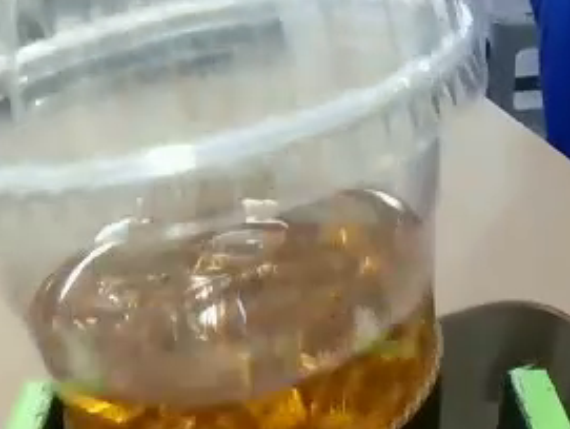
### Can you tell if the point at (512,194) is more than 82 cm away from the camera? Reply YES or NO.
NO.

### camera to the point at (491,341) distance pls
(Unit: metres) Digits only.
0.244

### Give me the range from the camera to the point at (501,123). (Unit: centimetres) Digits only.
45.3

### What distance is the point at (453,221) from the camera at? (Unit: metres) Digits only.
0.359

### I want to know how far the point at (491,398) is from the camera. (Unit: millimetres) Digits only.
243

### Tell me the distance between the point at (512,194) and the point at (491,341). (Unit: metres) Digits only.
0.146

